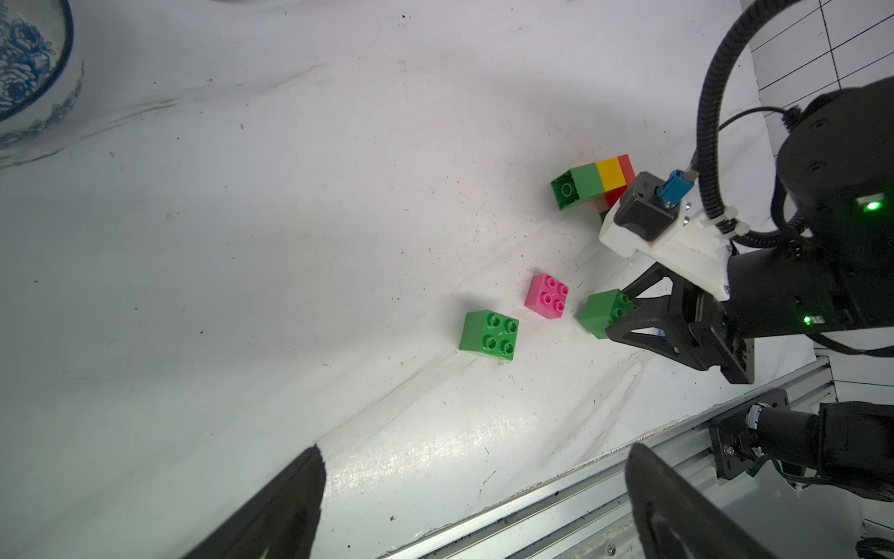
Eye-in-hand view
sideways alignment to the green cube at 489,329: Right 0.8 inches.
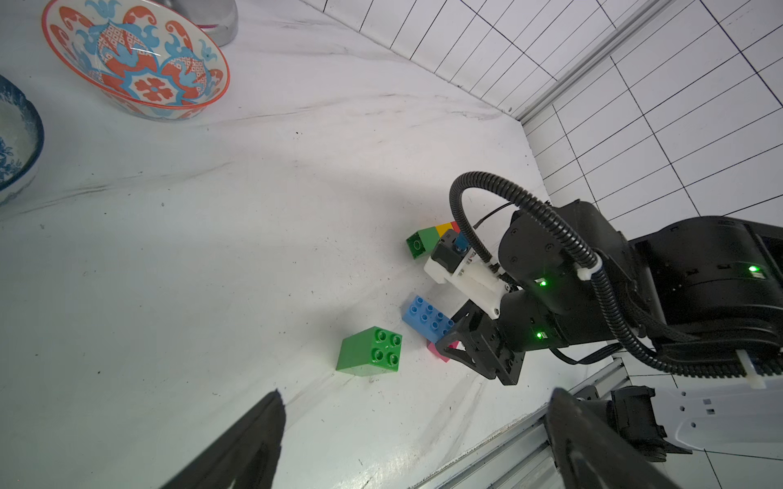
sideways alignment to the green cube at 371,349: Left 1.2 inches.
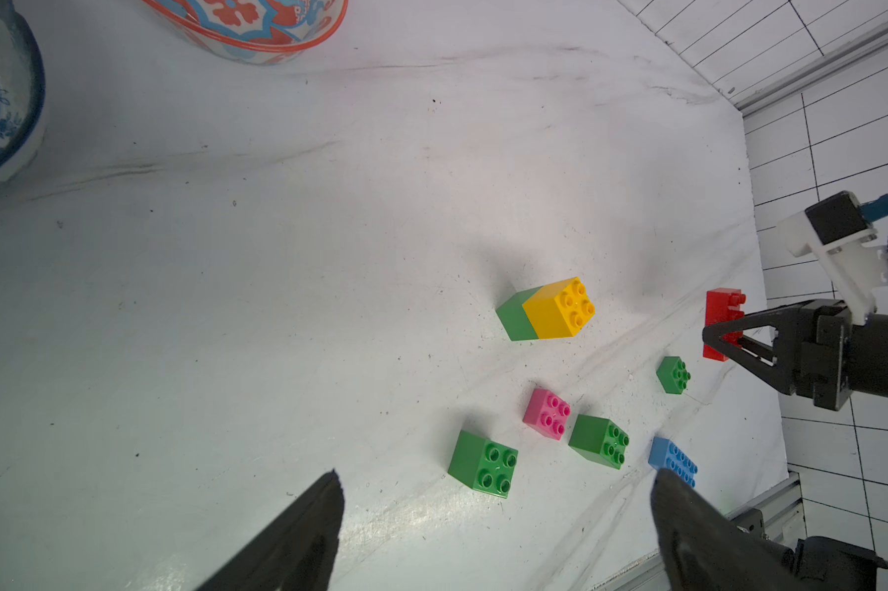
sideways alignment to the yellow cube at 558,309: Right 2.1 inches.
